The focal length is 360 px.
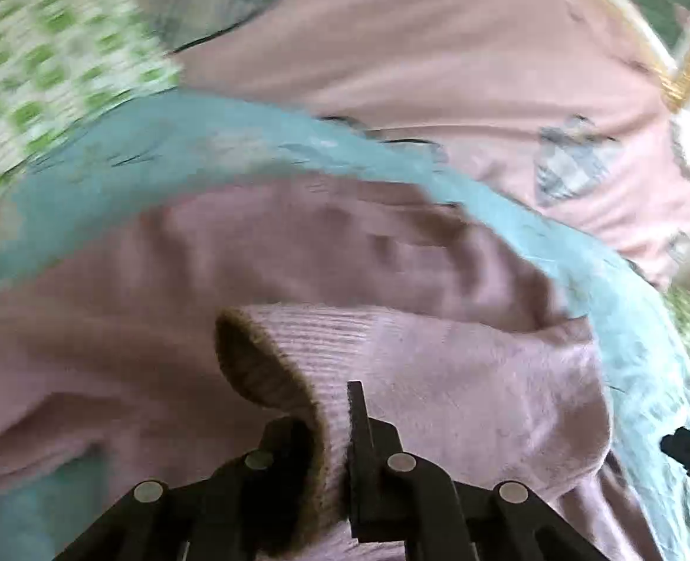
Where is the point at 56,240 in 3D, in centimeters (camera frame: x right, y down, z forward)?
(-21.2, -3.2, 20.5)

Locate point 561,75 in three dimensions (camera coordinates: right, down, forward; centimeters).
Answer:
(29.4, -27.9, 37.1)

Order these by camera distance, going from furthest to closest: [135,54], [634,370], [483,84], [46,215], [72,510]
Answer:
[634,370]
[483,84]
[135,54]
[46,215]
[72,510]

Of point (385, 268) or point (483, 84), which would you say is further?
point (483, 84)

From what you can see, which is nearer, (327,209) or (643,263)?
(327,209)

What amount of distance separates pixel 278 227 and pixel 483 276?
0.203 metres

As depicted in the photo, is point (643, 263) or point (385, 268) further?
point (643, 263)

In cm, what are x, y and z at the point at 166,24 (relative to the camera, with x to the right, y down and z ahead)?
(-19.3, -28.7, 29.2)

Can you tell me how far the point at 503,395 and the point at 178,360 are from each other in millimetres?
194

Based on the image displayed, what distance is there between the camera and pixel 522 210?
49.8 centimetres

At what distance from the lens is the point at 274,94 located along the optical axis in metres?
0.376

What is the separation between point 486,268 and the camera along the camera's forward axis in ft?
1.139

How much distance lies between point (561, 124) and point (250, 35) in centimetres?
43.5

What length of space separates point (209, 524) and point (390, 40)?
0.423m

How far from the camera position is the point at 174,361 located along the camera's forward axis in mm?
172

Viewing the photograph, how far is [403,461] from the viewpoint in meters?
0.080

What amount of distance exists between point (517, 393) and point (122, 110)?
0.417 m

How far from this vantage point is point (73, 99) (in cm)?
23.3

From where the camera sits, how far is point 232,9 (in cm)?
29.2

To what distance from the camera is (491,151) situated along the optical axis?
463 millimetres

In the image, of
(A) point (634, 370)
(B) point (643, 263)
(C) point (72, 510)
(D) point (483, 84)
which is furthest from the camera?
(B) point (643, 263)

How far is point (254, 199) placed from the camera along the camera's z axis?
0.914 feet

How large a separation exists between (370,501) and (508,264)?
1.173 ft
